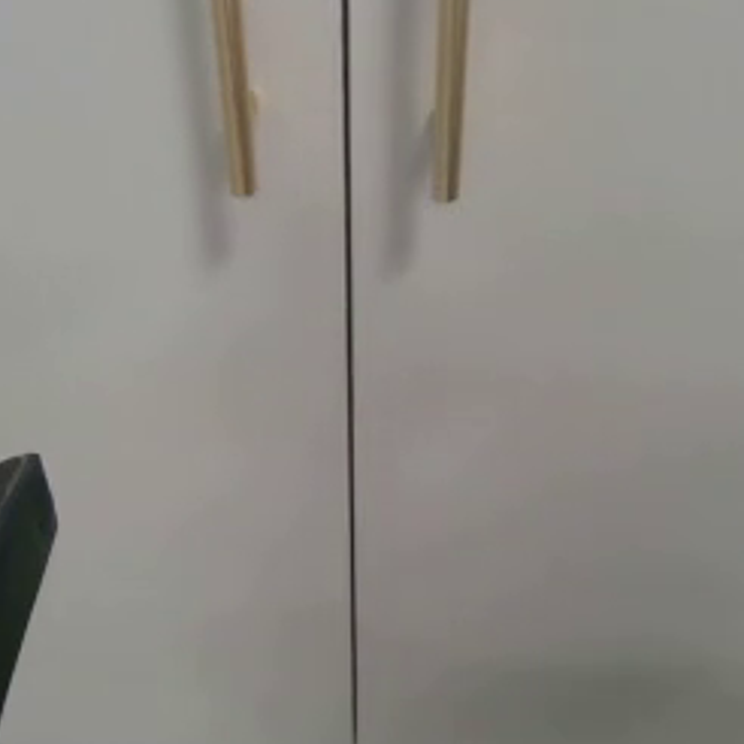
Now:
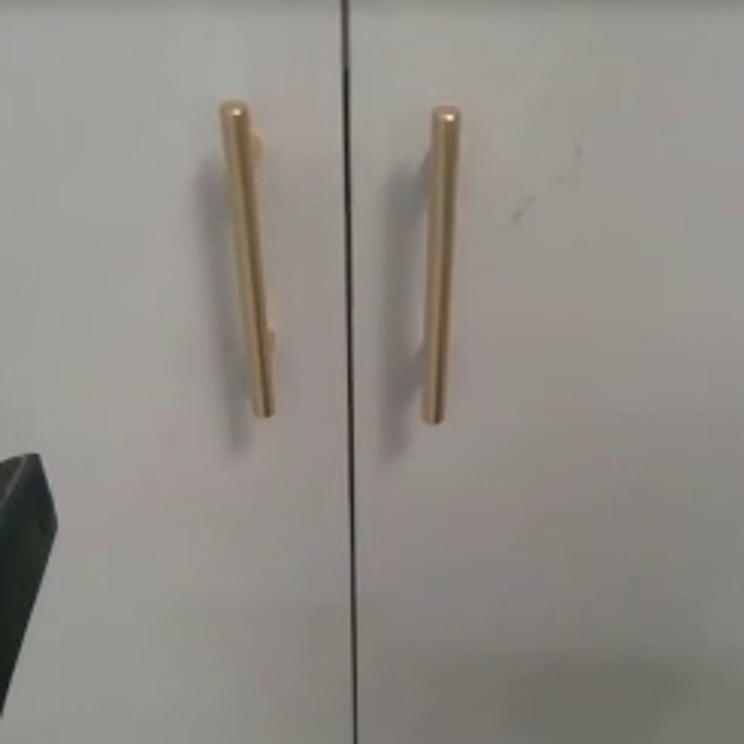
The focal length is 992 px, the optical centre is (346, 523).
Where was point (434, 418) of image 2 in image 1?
[446, 197]
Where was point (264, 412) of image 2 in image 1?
[245, 192]
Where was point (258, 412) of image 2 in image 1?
[238, 194]
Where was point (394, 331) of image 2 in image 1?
[398, 89]
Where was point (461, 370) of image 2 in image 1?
[477, 144]
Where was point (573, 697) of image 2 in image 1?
[599, 583]
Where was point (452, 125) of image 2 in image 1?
out of view
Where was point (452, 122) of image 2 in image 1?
out of view
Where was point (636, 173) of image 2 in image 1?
out of view
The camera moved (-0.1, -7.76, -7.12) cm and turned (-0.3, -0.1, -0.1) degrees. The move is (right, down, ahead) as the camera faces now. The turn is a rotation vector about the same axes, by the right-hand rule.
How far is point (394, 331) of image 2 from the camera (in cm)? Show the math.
In image 1: (398, 89)
Lens distortion: small
Corrected for the turn = (398, 89) rotated by (0.3, 0.1, 0.1) degrees = (401, 83)
Disparity in y = 83 - 331 = -248 px
Pixels from centre = 83 - 523 = -440 px
Depth = (focal length * move down - pixels from centre * move ahead) / disparity = (992 * (-7.76) - (-440) * (-7.12)) / (-248) = (-7697.92 - 3132.8) / (-248) = -10830.72 / (-248) = 43.7 cm
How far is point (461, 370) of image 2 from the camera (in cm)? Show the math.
In image 1: (477, 144)
Lens distortion: small
Corrected for the turn = (477, 144) rotated by (0.3, 0.1, 0.1) degrees = (480, 138)
Disparity in y = 138 - 370 = -232 px
Pixels from centre = 138 - 523 = -385 px
Depth = (focal length * move down - pixels from centre * move ahead) / disparity = (992 * (-7.76) - (-385) * (-7.12)) / (-232) = (-7697.92 - 2741.2) / (-232) = -10439.12 / (-232) = 45.0 cm
